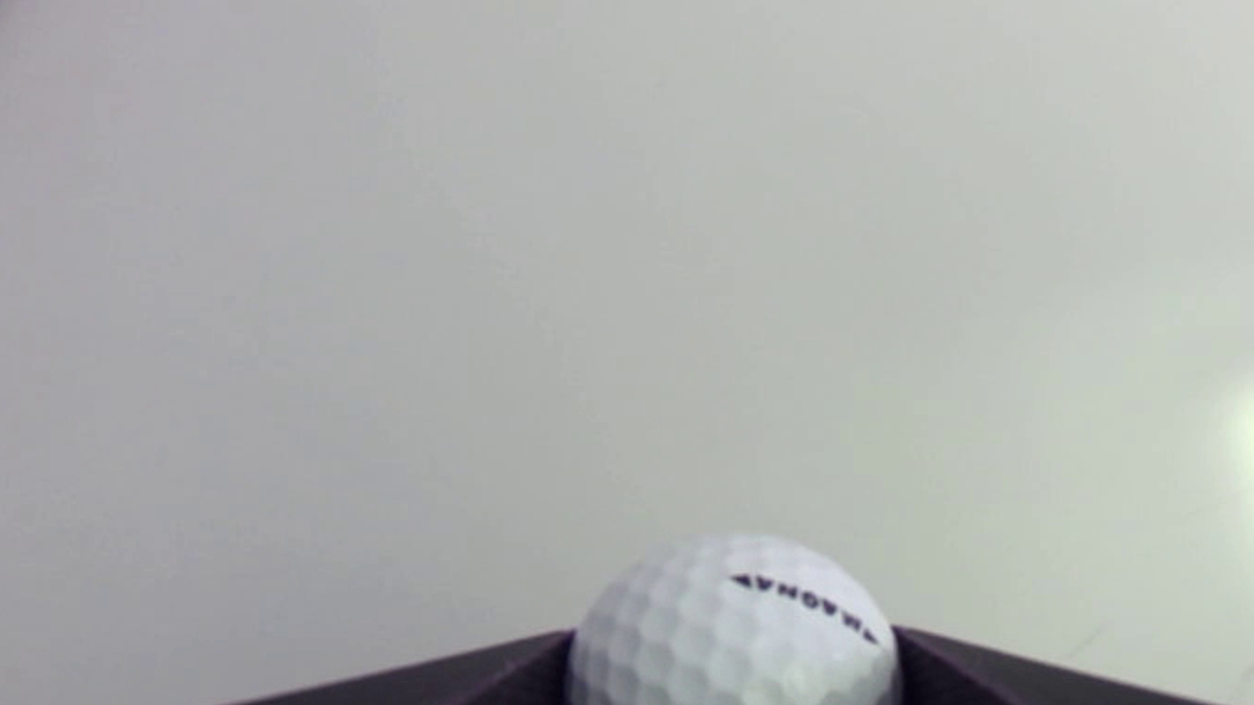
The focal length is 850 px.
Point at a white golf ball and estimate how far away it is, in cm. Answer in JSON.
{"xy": [735, 698], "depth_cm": 10.7}
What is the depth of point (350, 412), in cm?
25.1
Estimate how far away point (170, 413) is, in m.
0.25
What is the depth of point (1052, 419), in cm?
24.9
